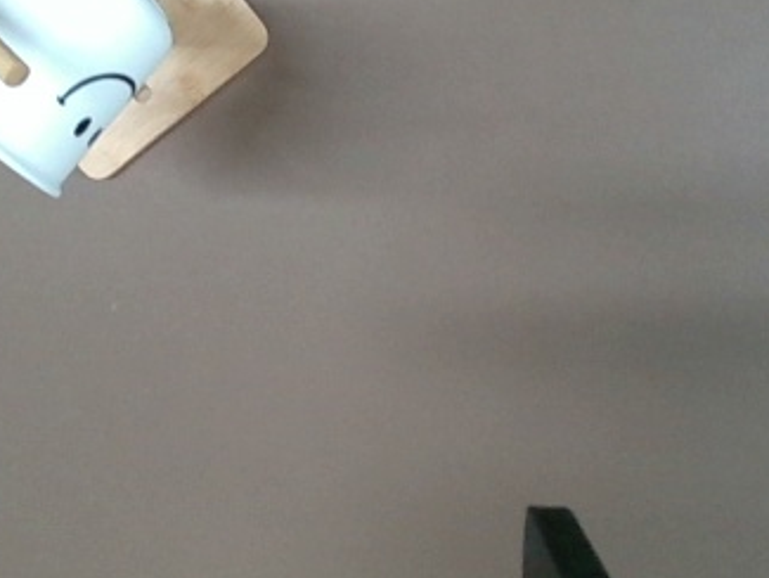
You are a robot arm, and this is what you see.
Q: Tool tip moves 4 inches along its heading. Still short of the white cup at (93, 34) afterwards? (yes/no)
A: yes
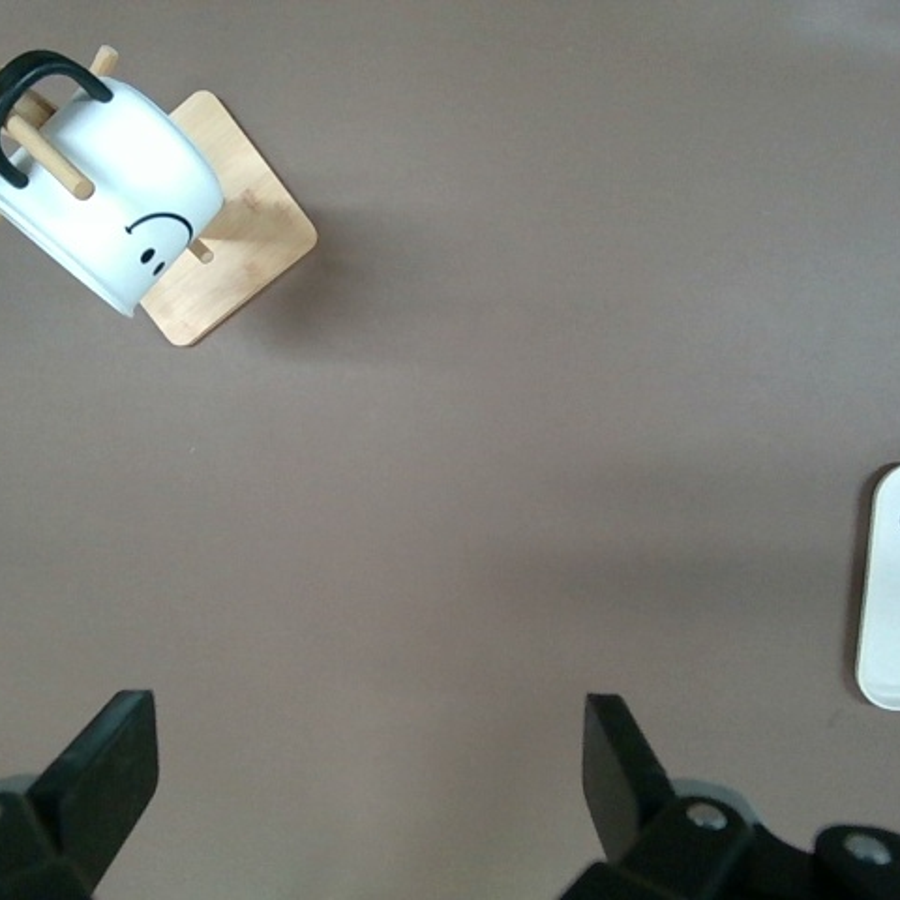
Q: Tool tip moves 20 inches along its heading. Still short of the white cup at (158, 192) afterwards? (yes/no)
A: no
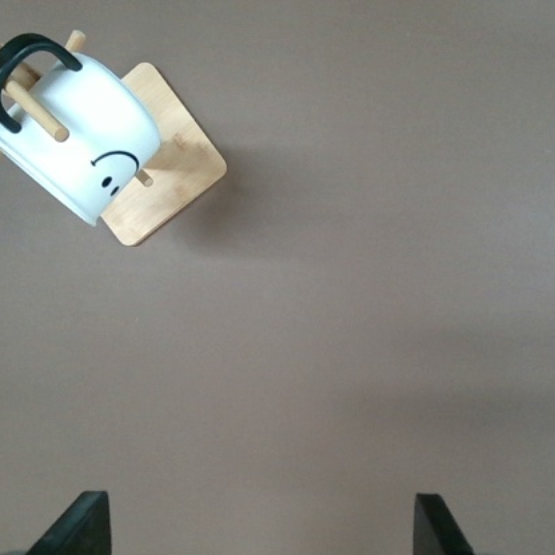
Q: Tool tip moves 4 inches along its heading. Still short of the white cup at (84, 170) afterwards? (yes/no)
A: yes
